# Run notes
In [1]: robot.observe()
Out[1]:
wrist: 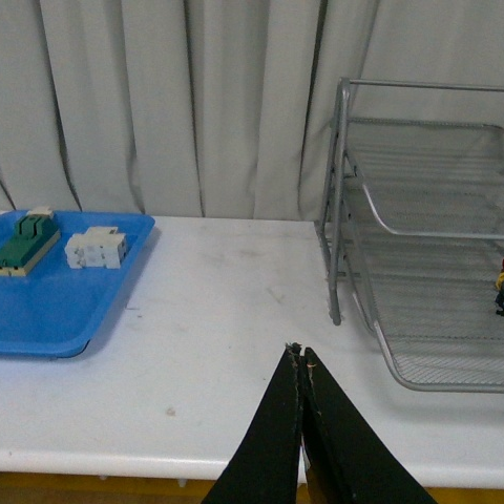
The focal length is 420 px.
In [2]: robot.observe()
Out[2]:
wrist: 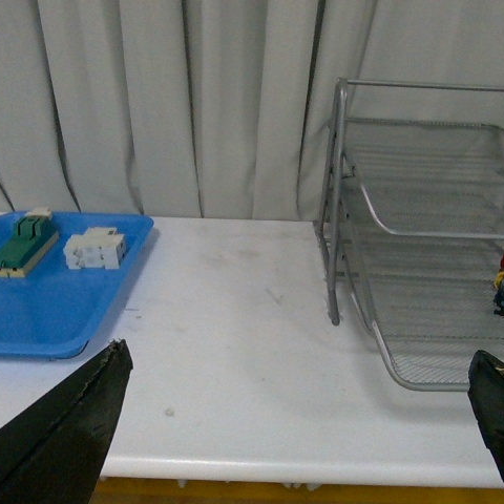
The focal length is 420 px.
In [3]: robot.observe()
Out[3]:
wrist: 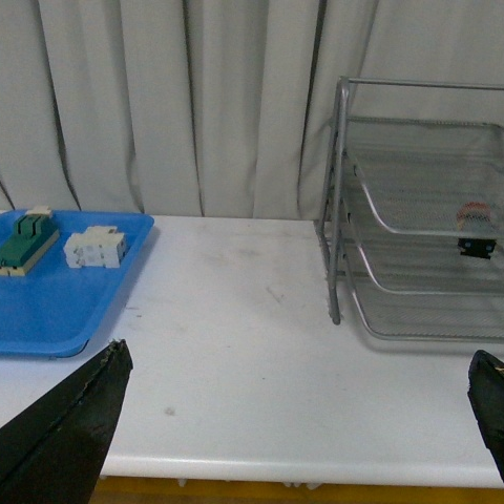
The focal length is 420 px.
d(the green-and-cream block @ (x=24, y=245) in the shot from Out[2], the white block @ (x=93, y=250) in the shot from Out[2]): 4.3 in.
